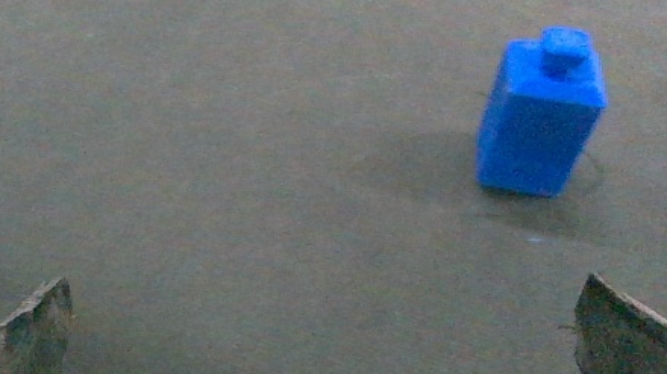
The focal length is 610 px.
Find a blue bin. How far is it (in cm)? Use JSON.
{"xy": [548, 102], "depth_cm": 29.7}
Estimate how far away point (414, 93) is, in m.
0.407
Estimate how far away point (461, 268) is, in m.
0.312
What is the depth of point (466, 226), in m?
0.329
